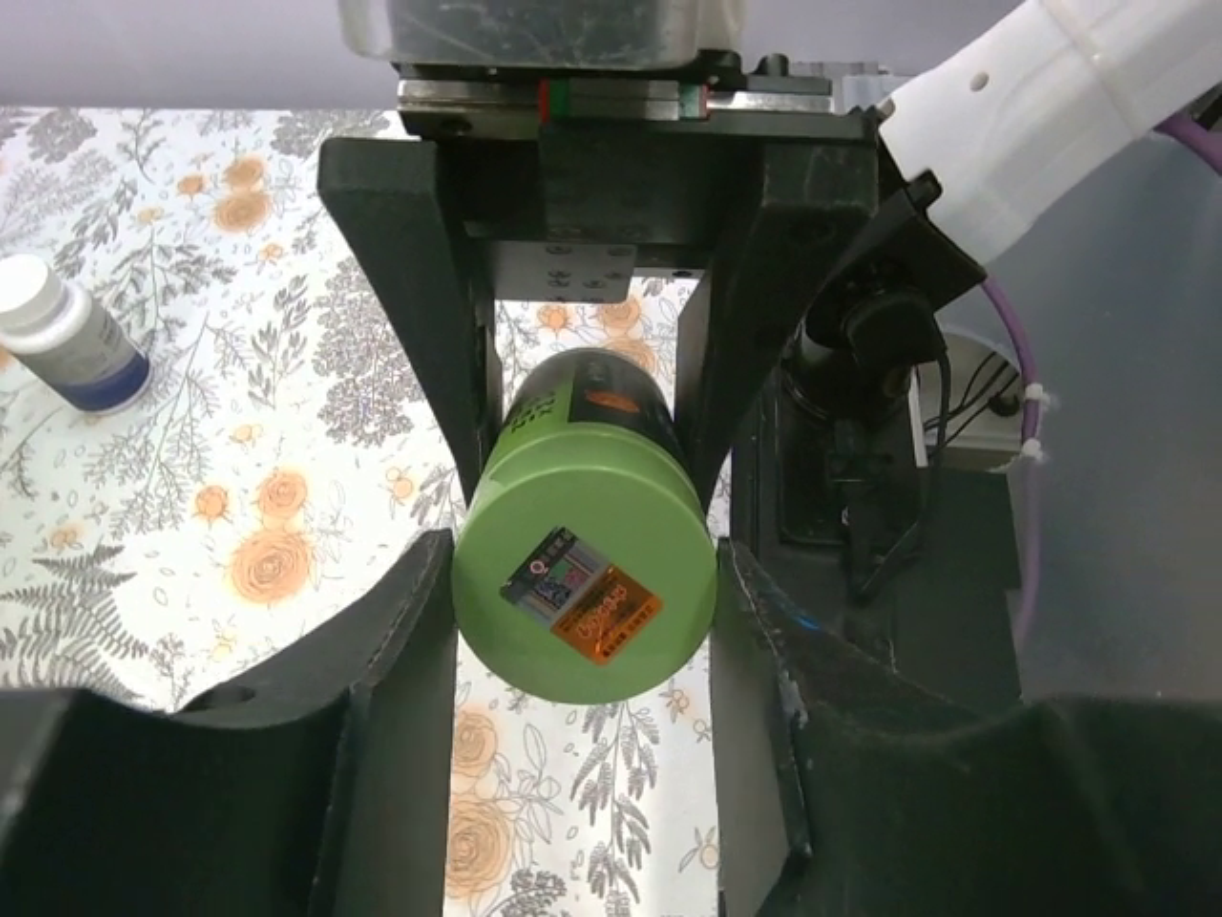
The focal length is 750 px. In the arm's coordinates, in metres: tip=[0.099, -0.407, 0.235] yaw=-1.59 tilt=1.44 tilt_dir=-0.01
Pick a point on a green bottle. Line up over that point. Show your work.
Green bottle: at (583, 549)
Spot straight below the gripper: (589, 555)
Gap right in the image ~ 0.000 m
Gap up in the image ~ -0.006 m
Image right, in the arm's axes = (cos(yaw), sin(yaw)) = (cos(-1.59), sin(-1.59)) = (-0.019, -1.000)
Image up, in the arm's axes = (-sin(yaw), cos(yaw)) = (1.000, -0.019)
Move = gap right * image right + gap up * image up = 0.000 * (-0.019, -1.000) + (-0.006) * (1.000, -0.019) = (-0.006, 0.000) m
Target = tip + move = (0.099, -0.407) + (-0.006, 0.000) = (0.093, -0.407) m
Length of the move = sqrt((-0.006)**2 + 0.000**2) = 0.006 m
Already lined up (within 0.02 m)? 0.006 < 0.02, so yes
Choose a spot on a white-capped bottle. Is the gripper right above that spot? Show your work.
White-capped bottle: at (62, 333)
Spot straight below the gripper: (589, 555)
Gap right in the image ~ -0.286 m
Gap up in the image ~ 0.199 m
Image right, in the arm's axes = (cos(yaw), sin(yaw)) = (cos(-1.59), sin(-1.59)) = (-0.019, -1.000)
Image up, in the arm's axes = (-sin(yaw), cos(yaw)) = (1.000, -0.019)
Move = gap right * image right + gap up * image up = -0.286 * (-0.019, -1.000) + 0.199 * (1.000, -0.019) = (0.204, 0.282) m
Target = tip + move = (0.099, -0.407) + (0.204, 0.282) = (0.303, -0.125) m
Length of the move = sqrt(0.204**2 + 0.282**2) = 0.348 m
Lined up (within 0.02 m)? 0.348 >= 0.02, so no
